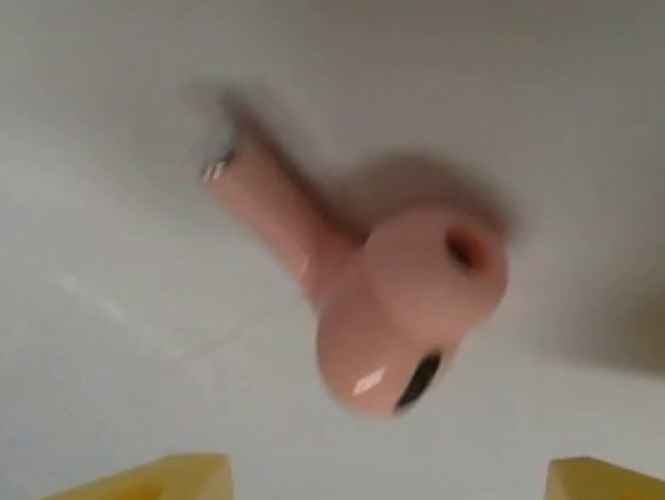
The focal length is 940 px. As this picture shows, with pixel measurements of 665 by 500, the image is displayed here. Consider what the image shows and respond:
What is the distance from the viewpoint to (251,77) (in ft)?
0.272

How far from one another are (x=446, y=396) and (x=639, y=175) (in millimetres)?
50

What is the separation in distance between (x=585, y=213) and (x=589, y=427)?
0.039 meters

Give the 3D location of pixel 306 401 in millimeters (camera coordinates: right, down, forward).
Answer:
(-3, 21, 133)

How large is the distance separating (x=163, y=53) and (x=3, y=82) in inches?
0.89

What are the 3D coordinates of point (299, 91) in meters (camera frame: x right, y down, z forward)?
(-0.003, -0.014, 0.082)

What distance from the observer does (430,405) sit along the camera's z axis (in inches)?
4.76

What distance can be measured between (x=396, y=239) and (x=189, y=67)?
2.5 centimetres

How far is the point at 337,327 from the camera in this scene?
0.089m

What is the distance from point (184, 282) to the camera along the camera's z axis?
0.118 m

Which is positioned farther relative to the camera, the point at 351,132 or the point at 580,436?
the point at 580,436

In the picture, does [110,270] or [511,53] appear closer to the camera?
[511,53]

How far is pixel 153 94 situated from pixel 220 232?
0.068ft

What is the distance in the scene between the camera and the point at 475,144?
0.260 feet

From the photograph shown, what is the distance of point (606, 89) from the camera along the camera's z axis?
0.069 metres

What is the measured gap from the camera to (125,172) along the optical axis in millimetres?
103

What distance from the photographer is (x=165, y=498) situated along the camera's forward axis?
0.082 metres

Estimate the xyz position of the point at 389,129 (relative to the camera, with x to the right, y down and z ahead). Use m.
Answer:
(0.005, -0.011, 0.082)

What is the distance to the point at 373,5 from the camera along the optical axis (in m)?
0.071

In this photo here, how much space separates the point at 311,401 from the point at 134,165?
4.7cm
